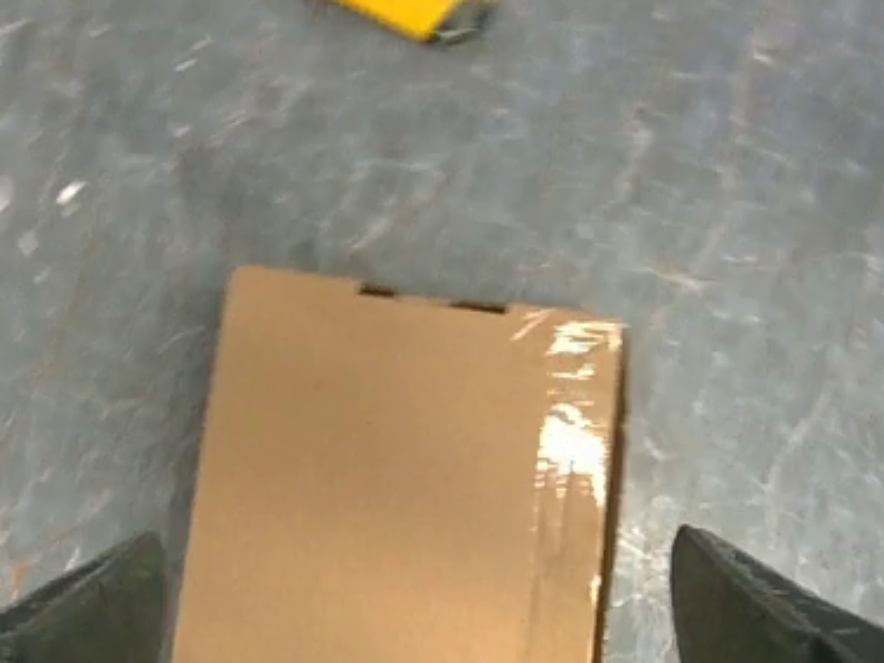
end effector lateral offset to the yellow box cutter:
5 millimetres to the right
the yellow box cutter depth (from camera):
346 millimetres
